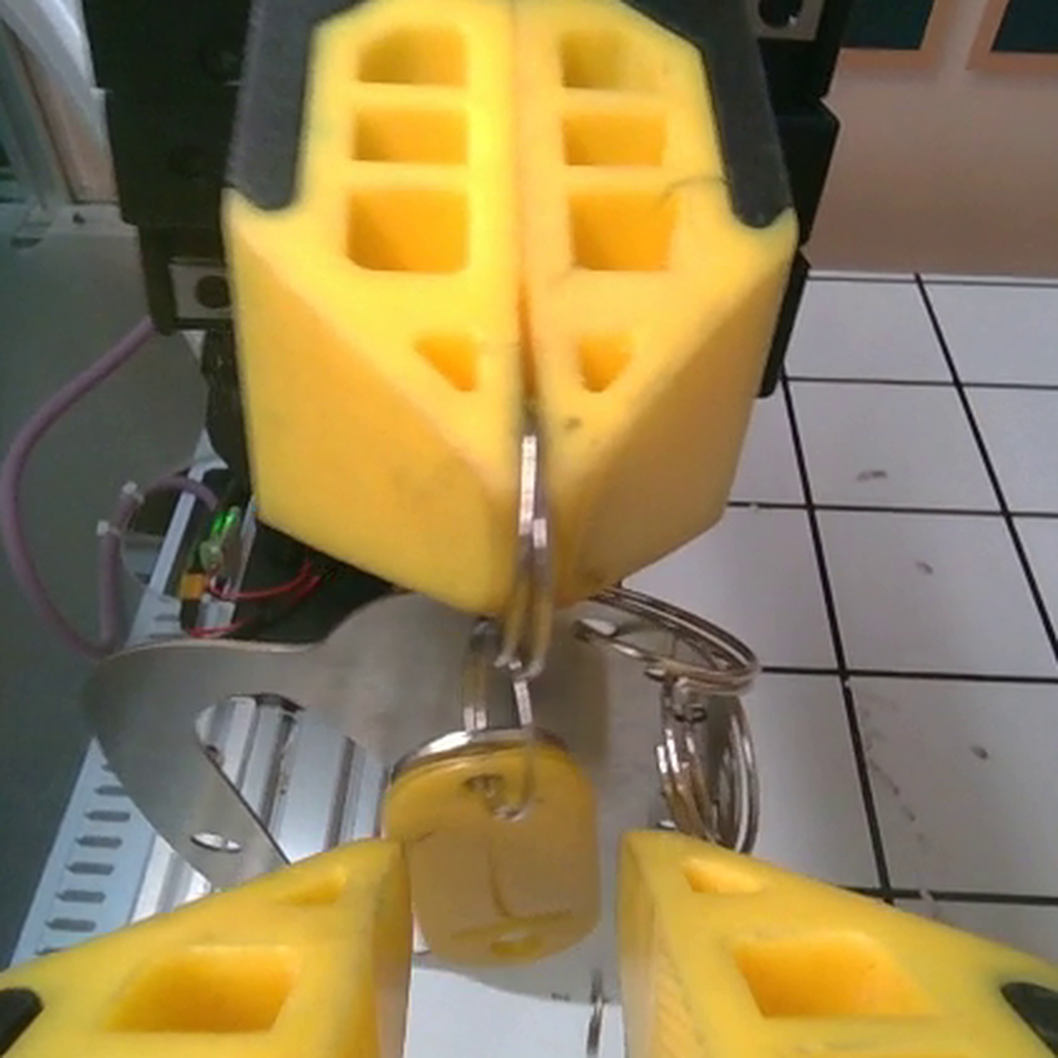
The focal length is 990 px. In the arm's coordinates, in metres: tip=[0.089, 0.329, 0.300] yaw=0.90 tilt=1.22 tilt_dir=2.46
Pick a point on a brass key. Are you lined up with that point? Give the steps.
Brass key: at (497, 826)
Going straight down, the gripper lands at: (507, 967)
Gap right in the image ≈ -0.001 m
Gap up in the image ≈ 0.008 m
Image right, in the arm's axes = (cos(yaw), sin(yaw)) = (cos(0.90), sin(0.90)) = (0.622, 0.783)
Image up, in the arm's axes = (-sin(yaw), cos(yaw)) = (-0.783, 0.622)
Move = gap right · image right + gap up · image up = -0.001 · (0.622, 0.783) + 0.008 · (-0.783, 0.622) = (-0.007, 0.004) m
Goal = tip + move = (0.089, 0.329) + (-0.007, 0.004) = (0.082, 0.333) m
Length of the move = √((-0.007)² + 0.004²) = 0.008 m
Lined up (within 0.02 m)? 0.008 < 0.02, so yes
